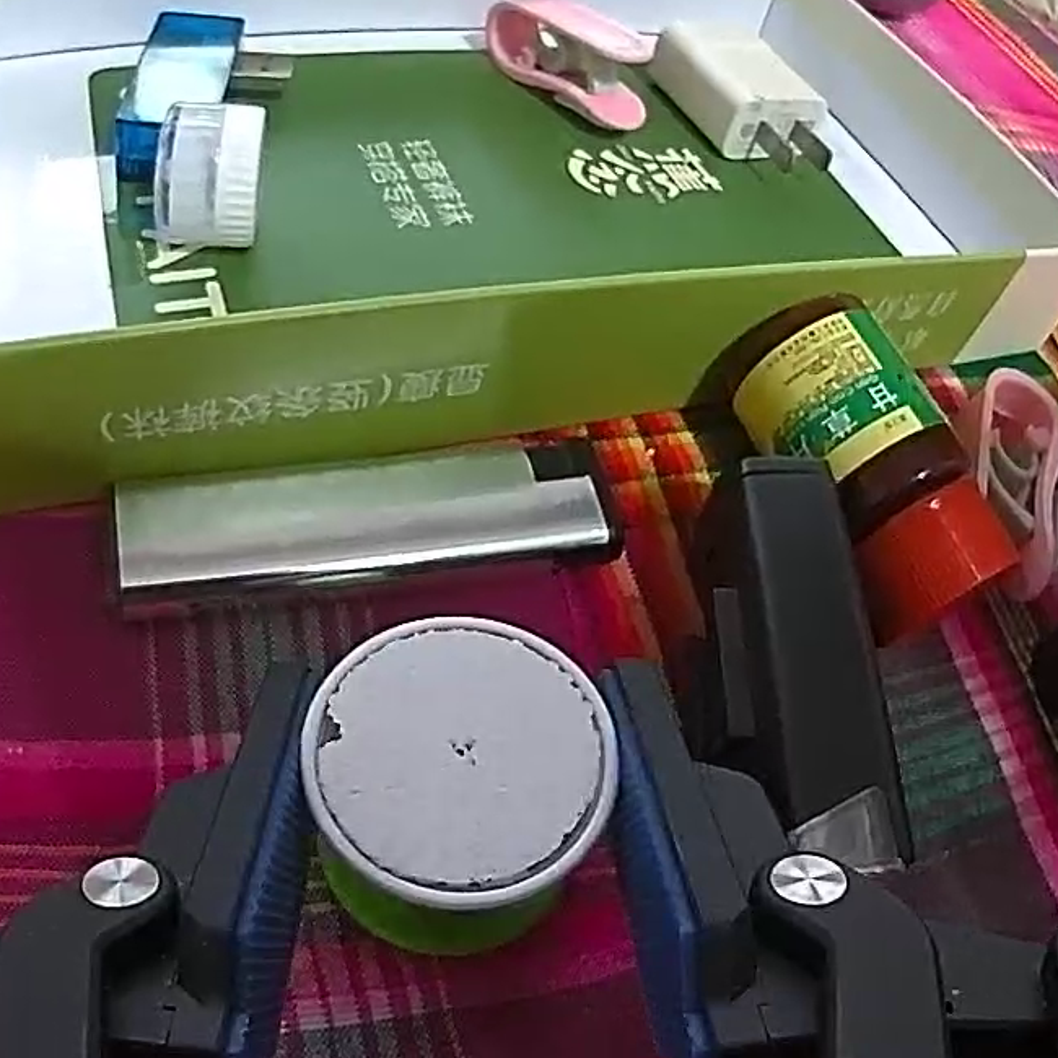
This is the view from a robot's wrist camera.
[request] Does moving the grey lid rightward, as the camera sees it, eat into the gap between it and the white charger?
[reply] yes
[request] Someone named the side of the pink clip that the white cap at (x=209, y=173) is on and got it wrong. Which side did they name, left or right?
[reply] right
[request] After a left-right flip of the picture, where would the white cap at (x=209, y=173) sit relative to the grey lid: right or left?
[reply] right
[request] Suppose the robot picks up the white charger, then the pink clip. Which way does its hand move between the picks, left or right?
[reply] left
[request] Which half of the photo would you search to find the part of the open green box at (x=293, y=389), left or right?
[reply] left
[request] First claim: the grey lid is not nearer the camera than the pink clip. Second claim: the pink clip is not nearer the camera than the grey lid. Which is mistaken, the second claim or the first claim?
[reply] the first claim
